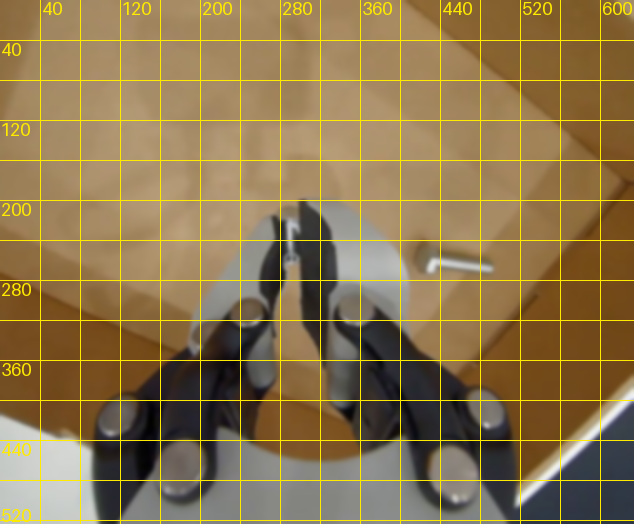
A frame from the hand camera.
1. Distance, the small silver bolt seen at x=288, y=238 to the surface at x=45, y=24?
Roughly 13.1 cm
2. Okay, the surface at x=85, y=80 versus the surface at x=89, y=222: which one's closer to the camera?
The surface at x=85, y=80
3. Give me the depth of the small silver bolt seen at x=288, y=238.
Roughly 12.4 cm
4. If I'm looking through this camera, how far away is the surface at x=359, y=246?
Roughly 10.2 cm
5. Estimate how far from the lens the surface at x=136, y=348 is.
Roughly 18.7 cm
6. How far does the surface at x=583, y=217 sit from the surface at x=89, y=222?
Roughly 24.7 cm
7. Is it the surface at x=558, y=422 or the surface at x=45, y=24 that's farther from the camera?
The surface at x=558, y=422
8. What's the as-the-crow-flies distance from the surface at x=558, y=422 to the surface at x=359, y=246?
Roughly 13.5 cm
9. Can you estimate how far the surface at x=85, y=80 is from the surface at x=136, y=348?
Roughly 12.8 cm
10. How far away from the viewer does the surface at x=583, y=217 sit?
Roughly 18.0 cm
